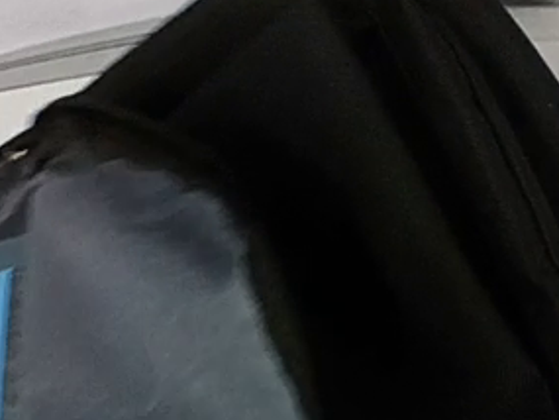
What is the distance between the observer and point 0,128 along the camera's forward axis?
508mm

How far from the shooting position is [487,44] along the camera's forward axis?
0.622 ft

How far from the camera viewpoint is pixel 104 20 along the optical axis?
0.491 meters

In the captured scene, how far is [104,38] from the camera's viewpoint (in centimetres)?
49.0
